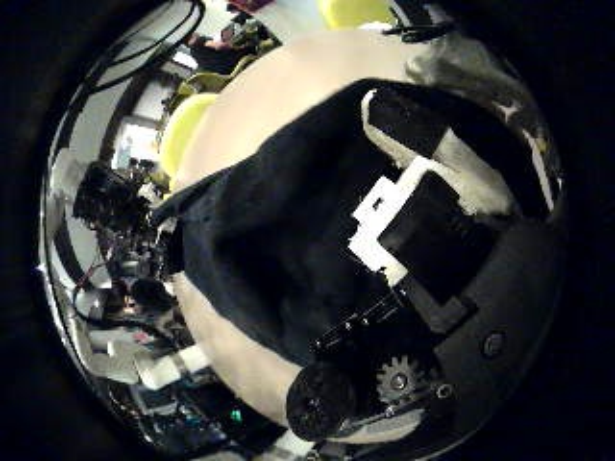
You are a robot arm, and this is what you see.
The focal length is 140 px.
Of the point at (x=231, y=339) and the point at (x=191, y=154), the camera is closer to the point at (x=231, y=339).
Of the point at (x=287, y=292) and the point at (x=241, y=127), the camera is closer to the point at (x=287, y=292).
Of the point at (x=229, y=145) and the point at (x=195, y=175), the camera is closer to the point at (x=229, y=145).
